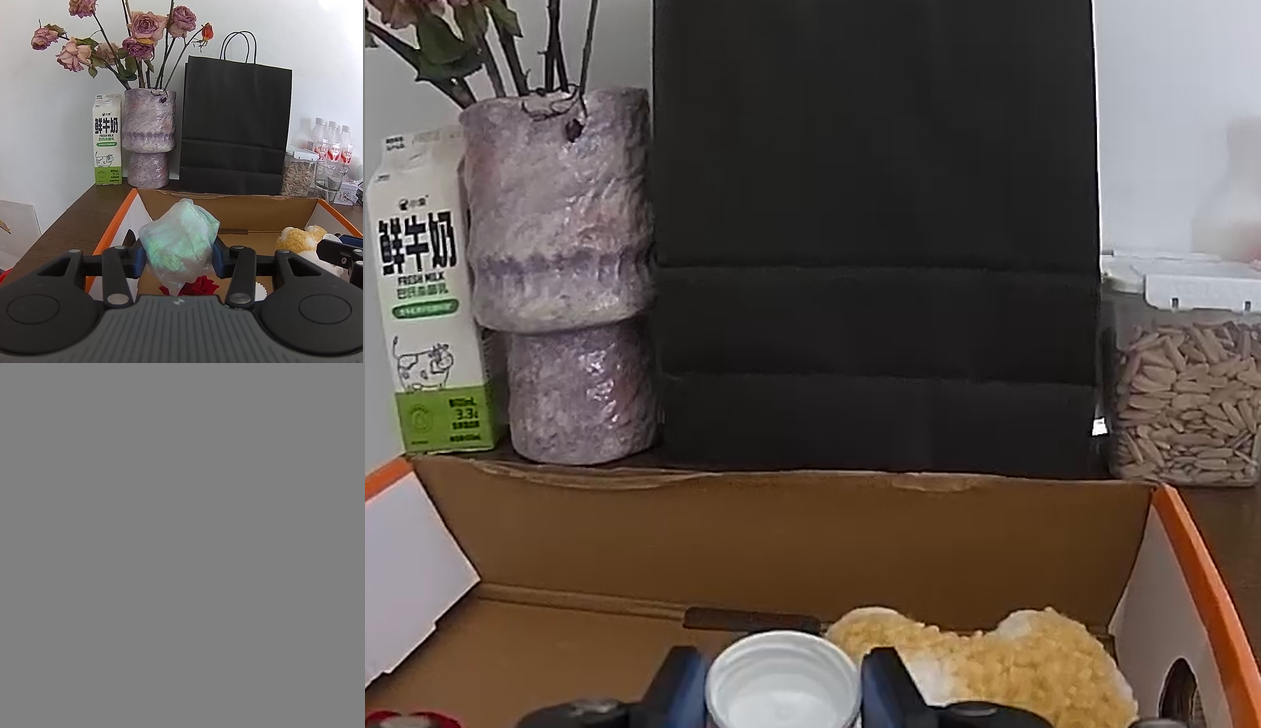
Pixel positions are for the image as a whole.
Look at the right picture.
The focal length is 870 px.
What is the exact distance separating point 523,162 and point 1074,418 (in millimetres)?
353

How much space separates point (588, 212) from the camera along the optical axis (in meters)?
0.512

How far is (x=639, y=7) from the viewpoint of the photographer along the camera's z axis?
22.79 inches

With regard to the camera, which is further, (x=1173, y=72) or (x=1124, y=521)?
(x=1173, y=72)

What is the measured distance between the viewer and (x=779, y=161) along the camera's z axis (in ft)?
1.594

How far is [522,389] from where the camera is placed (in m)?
0.557

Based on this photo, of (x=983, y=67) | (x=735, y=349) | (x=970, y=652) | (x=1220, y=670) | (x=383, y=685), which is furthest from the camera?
(x=735, y=349)

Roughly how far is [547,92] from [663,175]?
91 mm

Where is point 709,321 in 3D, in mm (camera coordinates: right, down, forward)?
(-61, -25, 510)

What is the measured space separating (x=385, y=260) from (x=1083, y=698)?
20.87 inches

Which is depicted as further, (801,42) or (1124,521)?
(801,42)

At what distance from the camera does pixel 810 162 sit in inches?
18.97

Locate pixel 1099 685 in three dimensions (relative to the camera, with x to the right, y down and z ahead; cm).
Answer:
(8.3, 9.0, 22.7)

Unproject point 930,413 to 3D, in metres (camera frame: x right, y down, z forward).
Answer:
(0.067, 0.028, 0.493)

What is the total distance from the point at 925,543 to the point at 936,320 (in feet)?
0.586

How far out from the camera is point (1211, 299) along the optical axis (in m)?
0.439

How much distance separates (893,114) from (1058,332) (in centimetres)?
14.9

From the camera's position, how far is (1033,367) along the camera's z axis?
0.472 metres

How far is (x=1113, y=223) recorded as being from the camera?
554mm

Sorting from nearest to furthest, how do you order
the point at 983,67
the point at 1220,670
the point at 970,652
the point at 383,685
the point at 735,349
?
the point at 1220,670 < the point at 970,652 < the point at 383,685 < the point at 983,67 < the point at 735,349

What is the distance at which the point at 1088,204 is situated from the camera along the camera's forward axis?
0.438 m

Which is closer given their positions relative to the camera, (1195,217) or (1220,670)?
(1220,670)
